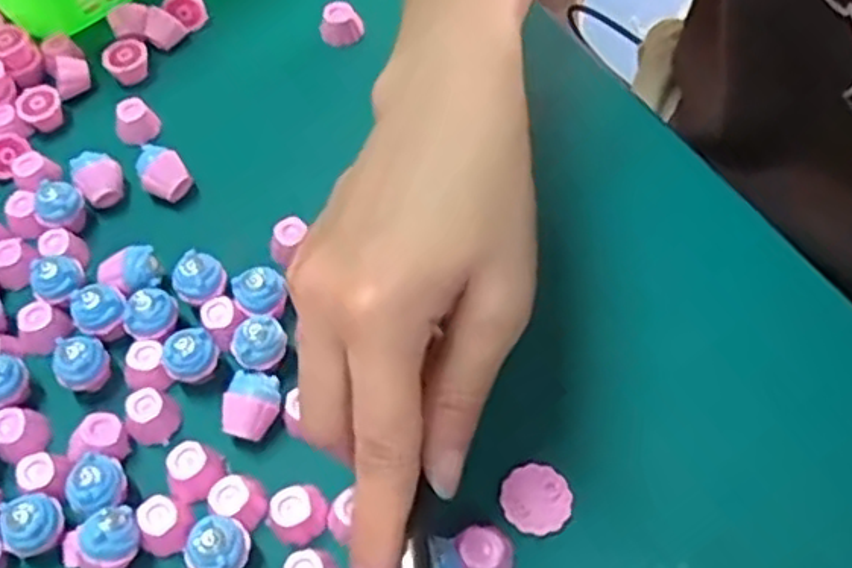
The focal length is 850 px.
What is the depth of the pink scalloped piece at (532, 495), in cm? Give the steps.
Endpoints: (498, 499), (573, 499)
True span ≈ 2.6 cm
Span in the image = 573 − 498 = 75 px
Depth = focal length × true span ÷ span in the image = 850 × 2.6 ÷ 75 = 29.5 cm
